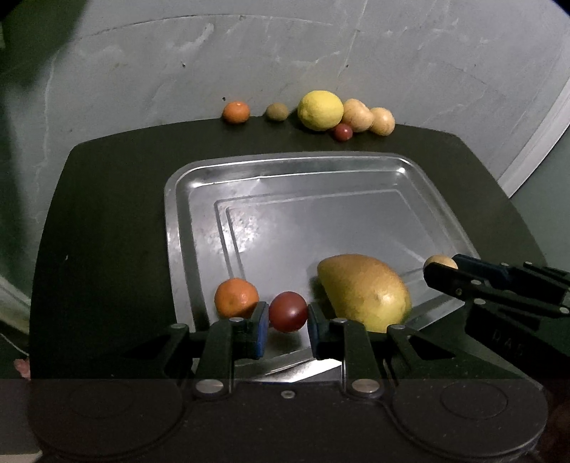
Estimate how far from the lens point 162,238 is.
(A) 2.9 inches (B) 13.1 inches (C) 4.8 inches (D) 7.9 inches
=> D
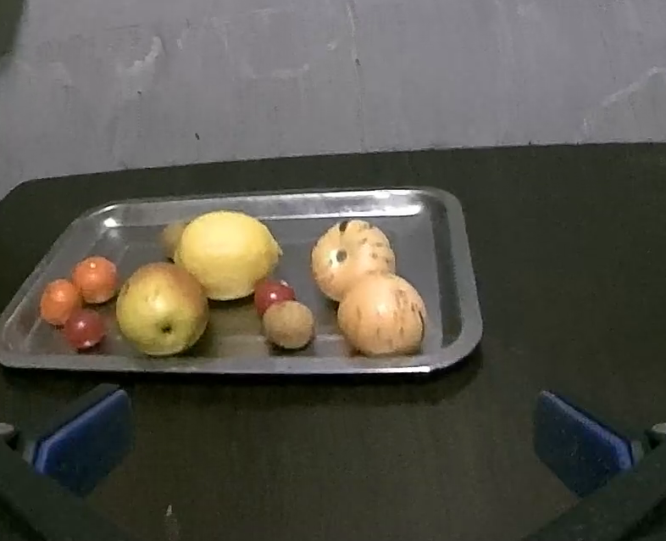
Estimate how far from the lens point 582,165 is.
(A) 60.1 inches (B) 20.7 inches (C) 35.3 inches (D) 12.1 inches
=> B
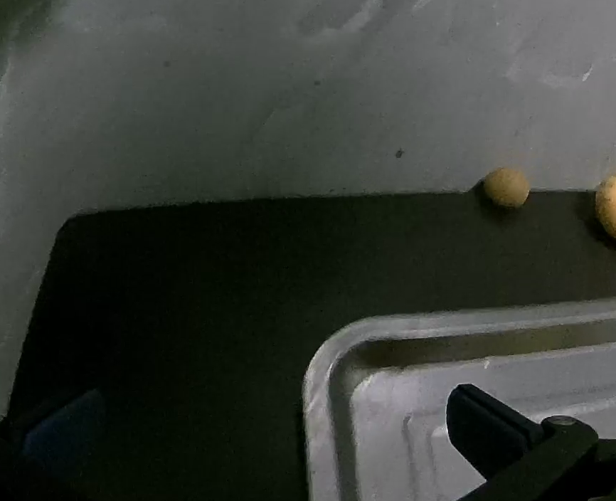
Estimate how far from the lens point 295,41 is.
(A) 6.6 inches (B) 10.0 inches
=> B
